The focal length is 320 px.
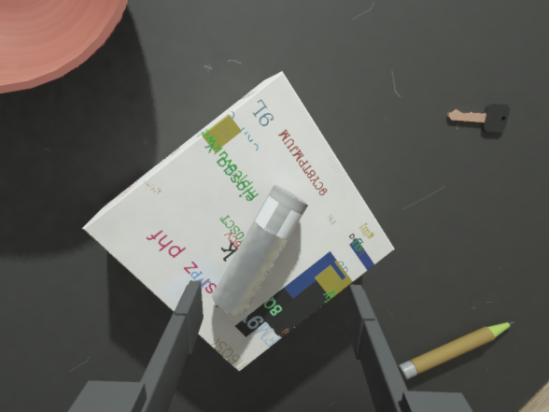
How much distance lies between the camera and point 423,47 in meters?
0.22

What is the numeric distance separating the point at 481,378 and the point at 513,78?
11.31 inches

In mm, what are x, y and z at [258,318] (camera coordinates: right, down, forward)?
(-10, 69, 196)

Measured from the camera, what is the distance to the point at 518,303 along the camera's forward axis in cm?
31.2

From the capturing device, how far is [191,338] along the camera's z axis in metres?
0.13

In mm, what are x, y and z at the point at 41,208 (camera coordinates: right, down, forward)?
(-141, 2, 192)

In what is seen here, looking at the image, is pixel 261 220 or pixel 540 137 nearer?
pixel 261 220

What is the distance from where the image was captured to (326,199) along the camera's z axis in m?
0.19

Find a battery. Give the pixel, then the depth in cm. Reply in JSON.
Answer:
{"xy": [259, 250], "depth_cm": 16.2}

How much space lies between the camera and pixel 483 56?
0.23 meters

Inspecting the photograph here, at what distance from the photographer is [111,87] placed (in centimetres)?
18.5

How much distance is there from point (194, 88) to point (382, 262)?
0.626 ft

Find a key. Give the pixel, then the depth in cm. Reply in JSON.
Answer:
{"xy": [486, 119], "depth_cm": 24.6}

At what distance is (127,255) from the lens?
0.549 ft

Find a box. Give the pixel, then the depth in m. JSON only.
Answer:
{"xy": [221, 206], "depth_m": 0.172}

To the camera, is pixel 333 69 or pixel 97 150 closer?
pixel 97 150

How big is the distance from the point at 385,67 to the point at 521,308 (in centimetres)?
27.2

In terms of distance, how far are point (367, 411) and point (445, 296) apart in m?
0.13

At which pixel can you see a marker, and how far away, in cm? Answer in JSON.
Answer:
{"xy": [451, 350], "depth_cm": 29.3}

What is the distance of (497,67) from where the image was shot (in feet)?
0.79

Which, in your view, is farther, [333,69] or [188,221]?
[333,69]
